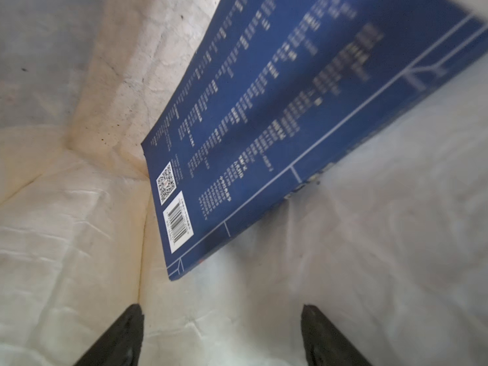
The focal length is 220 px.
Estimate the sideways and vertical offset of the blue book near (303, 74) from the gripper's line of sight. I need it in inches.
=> 1.4 right / 3.5 up
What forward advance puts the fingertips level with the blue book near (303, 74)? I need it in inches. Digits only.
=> 2.0
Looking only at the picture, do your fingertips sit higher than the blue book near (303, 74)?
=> no
